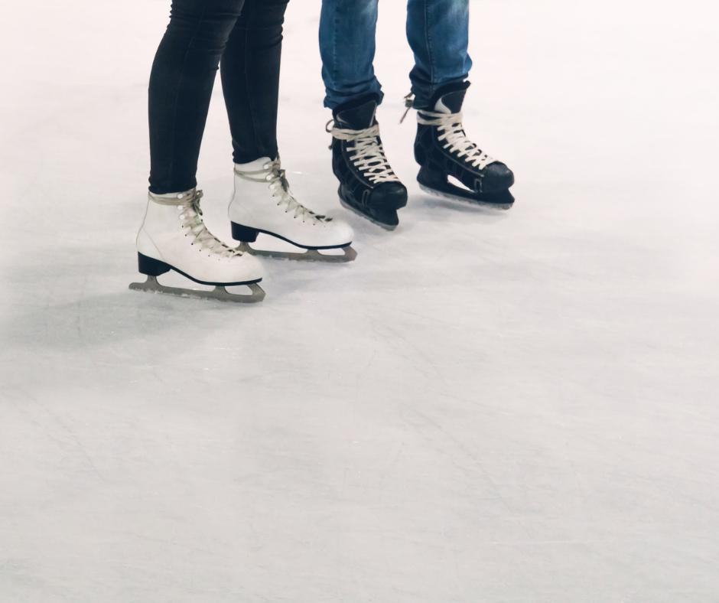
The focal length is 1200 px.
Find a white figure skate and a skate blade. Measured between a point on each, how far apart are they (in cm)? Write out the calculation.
White figure skate: at (191, 251), depth ≈ 230.5 cm
Skate blade: at (199, 293), depth ≈ 233.8 cm
Offset in the image plane ≈ 8.1 cm
Depth offset = 233.8 - 230.5 = 3.3 cm
Total distance = sqrt(offset in the image plane^2 + depth offset^2) = sqrt(8.1^2 + 3.3^2) = 8.7 cm
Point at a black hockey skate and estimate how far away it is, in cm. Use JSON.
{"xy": [364, 164], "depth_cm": 267.9}
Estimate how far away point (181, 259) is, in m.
2.307
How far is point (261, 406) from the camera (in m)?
2.029
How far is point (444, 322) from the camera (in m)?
2.273
